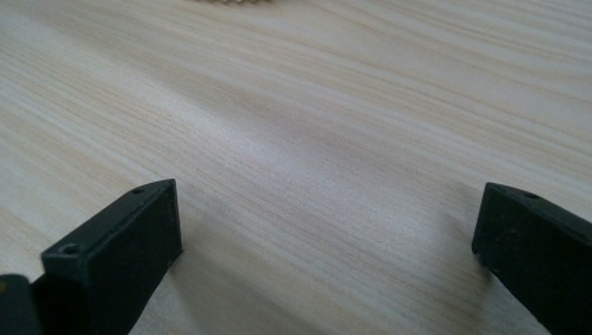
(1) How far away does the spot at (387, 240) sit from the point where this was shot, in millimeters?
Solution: 100 mm
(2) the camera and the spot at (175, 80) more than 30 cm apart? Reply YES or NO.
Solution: NO
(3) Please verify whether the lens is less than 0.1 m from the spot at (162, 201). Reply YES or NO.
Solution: YES
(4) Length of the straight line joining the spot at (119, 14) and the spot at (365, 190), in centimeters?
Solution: 14.6 cm
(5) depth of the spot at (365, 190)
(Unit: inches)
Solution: 4.2 in
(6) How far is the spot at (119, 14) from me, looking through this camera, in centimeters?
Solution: 14.9 cm
